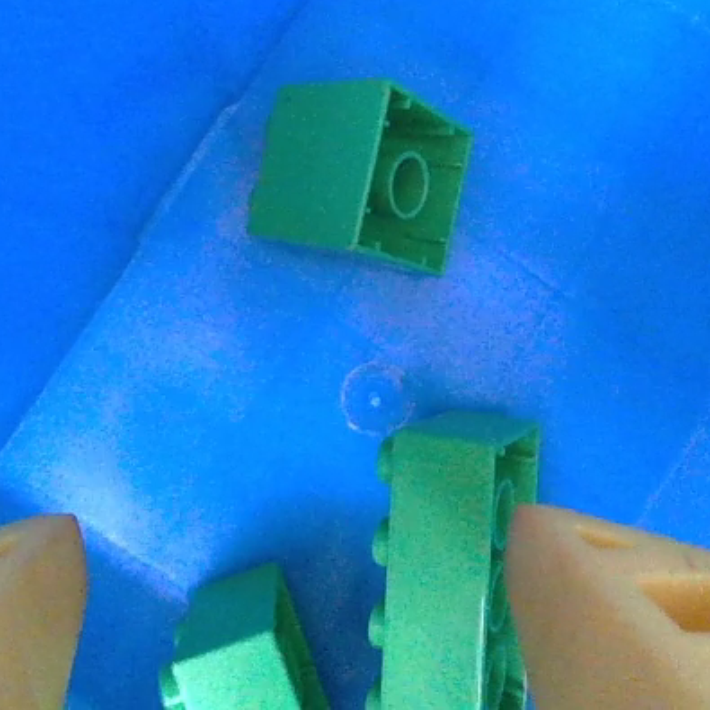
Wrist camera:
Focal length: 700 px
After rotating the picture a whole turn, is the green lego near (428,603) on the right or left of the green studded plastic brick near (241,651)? Right.
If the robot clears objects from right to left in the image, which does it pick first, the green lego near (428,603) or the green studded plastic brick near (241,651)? The green lego.
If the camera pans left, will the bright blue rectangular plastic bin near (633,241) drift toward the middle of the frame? No.
